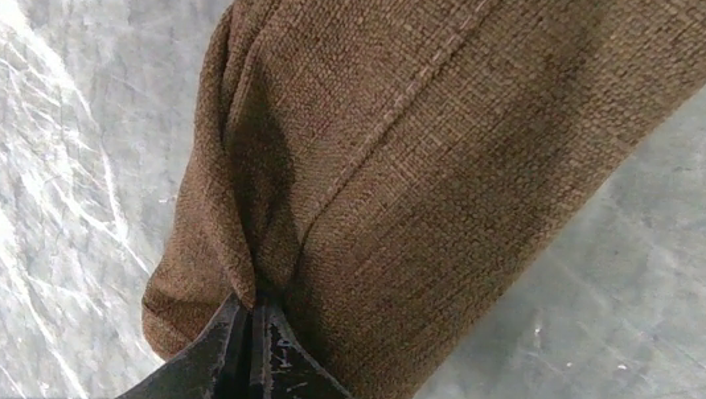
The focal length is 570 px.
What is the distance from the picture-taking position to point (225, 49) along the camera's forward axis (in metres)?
0.13

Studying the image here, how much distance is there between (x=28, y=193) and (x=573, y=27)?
0.18 meters

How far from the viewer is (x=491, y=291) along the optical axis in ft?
0.40

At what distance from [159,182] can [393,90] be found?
0.08 meters

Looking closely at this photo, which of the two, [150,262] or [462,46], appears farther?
[150,262]

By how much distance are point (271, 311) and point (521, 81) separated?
0.07 meters

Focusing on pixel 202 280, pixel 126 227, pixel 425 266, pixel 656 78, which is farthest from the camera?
pixel 126 227

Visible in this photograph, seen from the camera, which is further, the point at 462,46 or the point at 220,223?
the point at 220,223

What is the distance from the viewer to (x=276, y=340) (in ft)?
0.34

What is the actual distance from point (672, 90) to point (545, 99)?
0.02 metres

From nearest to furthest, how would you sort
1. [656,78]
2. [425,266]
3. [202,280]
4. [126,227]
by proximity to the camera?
[656,78]
[425,266]
[202,280]
[126,227]

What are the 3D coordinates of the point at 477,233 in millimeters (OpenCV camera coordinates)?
(24, 7, 117)

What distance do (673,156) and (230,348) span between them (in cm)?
8.7

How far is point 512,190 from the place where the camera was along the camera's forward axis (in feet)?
0.37

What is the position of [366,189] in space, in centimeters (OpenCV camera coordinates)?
(0.2, -0.2, 12.1)

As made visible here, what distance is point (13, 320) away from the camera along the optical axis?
0.722 ft

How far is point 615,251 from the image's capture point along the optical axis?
0.392 feet

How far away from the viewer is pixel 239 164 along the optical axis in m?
0.13

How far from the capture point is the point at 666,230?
0.12 meters

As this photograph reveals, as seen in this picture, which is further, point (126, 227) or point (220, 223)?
point (126, 227)

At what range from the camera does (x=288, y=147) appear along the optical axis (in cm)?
12.9

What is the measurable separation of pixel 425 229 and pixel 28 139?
144 mm

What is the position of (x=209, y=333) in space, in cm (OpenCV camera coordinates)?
(-2.8, 2.6, 10.6)
